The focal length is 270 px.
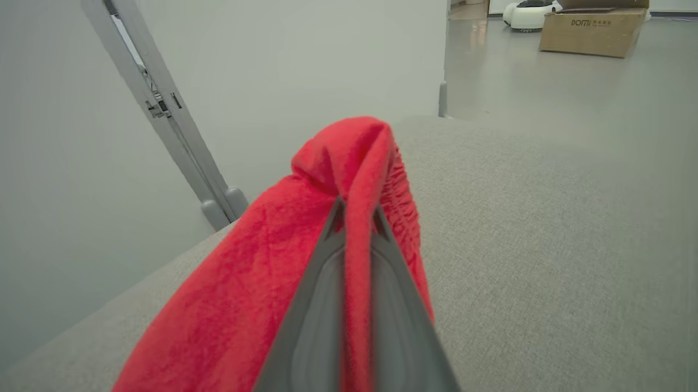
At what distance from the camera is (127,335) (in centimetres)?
26.8

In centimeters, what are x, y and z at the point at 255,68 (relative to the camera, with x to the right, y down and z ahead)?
(-22.9, -29.9, 65.9)

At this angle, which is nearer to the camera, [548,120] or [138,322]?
[138,322]

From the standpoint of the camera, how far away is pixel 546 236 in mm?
293

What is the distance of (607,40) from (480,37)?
109.0 cm

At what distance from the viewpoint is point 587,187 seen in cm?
34.9

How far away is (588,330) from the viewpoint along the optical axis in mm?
217

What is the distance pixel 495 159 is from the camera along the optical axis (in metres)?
0.42

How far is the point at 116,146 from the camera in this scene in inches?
20.70

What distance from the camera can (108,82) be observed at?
1.594 feet

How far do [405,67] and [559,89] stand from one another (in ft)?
4.56

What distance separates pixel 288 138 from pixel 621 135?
1473mm

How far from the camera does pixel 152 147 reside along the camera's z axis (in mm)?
570

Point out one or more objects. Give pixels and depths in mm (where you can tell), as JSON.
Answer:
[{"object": "cardboard box", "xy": [592, 30], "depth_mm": 2147}, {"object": "garment", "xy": [349, 158]}]

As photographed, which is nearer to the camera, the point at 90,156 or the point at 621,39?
the point at 90,156

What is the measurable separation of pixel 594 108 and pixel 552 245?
1.72m

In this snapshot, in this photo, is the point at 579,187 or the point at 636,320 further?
the point at 579,187

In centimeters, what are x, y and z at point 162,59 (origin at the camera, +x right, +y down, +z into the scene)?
(-37.6, -26.2, 52.8)
